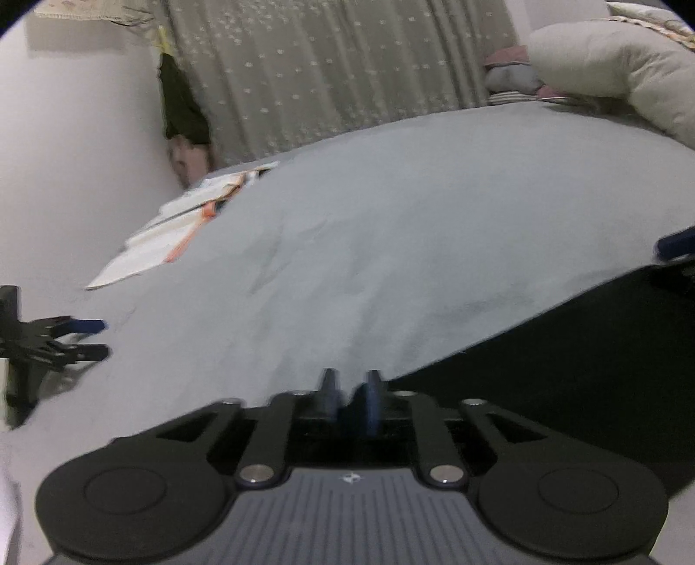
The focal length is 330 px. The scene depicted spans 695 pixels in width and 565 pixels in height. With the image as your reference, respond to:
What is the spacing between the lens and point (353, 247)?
293mm

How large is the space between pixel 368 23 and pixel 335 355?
2231 mm

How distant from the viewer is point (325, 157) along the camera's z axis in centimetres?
74.7

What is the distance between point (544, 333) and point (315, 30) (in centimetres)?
224.6

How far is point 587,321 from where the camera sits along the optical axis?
0.487 ft

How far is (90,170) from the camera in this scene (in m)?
1.107

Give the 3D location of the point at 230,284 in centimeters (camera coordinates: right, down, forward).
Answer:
(-12.3, -1.7, 31.5)

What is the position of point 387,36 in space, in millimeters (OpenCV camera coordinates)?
(238, -1691, 1544)

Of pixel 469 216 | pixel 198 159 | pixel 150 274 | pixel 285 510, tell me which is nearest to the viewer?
pixel 285 510

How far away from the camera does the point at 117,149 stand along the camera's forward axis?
1.284 meters

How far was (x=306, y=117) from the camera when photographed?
187.1cm

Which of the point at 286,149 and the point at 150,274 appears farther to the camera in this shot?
the point at 286,149

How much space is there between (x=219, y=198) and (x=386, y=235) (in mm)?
560

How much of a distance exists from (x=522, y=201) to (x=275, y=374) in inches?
10.59

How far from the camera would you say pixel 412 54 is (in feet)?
5.294

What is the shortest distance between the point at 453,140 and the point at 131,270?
0.684m

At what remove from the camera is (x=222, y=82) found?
1703 millimetres

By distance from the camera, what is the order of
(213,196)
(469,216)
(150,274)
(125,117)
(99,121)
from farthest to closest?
1. (125,117)
2. (99,121)
3. (213,196)
4. (150,274)
5. (469,216)

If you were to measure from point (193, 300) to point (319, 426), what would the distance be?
0.919 ft

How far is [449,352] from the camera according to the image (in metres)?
0.159

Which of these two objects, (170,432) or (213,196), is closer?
(170,432)

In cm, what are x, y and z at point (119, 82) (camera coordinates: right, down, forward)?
(-137.9, -130.5, 121.3)

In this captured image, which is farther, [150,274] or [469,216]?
[150,274]
